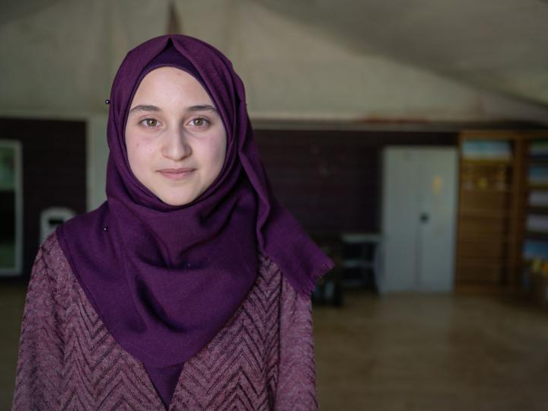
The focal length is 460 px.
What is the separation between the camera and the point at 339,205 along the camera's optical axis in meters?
6.71

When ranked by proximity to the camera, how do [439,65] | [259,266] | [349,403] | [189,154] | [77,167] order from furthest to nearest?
[77,167], [439,65], [349,403], [259,266], [189,154]

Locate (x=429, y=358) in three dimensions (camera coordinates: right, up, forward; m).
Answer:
(1.34, -1.31, 3.94)

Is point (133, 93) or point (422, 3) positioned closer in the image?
point (133, 93)

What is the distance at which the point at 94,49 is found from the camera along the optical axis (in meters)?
5.22

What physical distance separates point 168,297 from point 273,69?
5.19m

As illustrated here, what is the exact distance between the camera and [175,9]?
4.95 m

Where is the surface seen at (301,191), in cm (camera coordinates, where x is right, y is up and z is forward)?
(39, 21, 670)

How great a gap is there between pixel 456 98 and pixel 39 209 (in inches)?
234

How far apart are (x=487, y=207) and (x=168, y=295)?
647cm

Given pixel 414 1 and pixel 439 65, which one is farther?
pixel 439 65

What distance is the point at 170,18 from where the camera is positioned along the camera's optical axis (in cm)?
496

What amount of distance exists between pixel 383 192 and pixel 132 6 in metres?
3.77

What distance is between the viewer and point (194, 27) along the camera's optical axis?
517cm

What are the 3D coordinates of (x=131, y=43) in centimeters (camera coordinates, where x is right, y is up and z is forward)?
(-156, 178, 504)

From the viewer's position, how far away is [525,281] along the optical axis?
6.18 meters

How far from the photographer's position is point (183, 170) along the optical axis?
937 millimetres

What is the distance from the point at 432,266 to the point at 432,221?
0.62 m

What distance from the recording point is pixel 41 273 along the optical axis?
102cm

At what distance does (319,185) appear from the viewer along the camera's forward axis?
6.69 metres

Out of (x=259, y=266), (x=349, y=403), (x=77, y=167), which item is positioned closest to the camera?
(x=259, y=266)

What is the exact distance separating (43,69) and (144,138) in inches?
209

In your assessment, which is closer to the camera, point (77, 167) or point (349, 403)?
point (349, 403)
